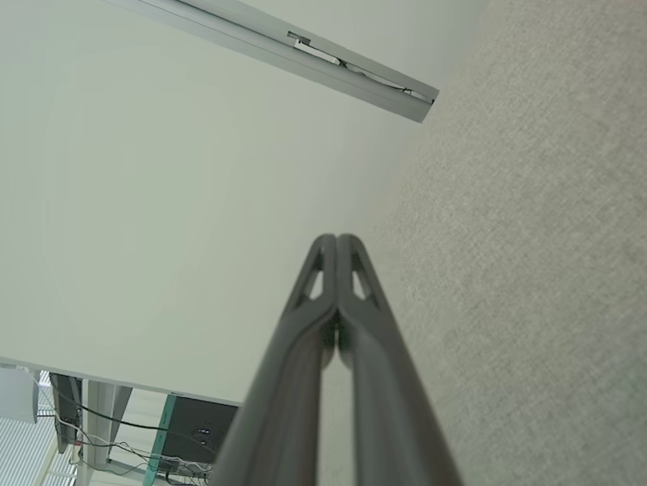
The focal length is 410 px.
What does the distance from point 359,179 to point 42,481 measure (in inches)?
103.54

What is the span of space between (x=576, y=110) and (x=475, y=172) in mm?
74

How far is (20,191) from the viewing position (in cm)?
76.2

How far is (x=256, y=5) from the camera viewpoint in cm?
57.1

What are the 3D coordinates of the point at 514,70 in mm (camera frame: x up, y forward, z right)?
(109, 246, 120)

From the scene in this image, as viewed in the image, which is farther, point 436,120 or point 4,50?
point 4,50

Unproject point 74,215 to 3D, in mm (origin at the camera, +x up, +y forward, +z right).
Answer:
(54, 796, -480)

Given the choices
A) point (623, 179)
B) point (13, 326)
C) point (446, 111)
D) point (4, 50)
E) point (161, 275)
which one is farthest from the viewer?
point (13, 326)

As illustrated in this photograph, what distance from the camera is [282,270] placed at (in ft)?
2.893

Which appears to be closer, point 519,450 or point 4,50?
point 519,450

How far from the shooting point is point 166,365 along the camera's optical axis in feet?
3.558

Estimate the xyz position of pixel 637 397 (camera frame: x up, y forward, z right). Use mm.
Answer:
(-51, 129, 104)

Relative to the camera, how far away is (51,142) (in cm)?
70.3

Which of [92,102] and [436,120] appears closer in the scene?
[436,120]

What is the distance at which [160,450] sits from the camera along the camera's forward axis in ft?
5.899

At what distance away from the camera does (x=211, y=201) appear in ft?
2.544

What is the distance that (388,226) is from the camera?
365 millimetres

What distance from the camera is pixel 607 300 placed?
0.147 m

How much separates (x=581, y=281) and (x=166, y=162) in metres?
0.704

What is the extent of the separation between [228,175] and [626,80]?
0.655 meters

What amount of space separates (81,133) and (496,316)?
736 mm

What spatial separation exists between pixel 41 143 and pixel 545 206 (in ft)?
2.623

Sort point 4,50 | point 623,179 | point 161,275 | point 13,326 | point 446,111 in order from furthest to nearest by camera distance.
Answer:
point 13,326 > point 161,275 > point 4,50 > point 446,111 > point 623,179
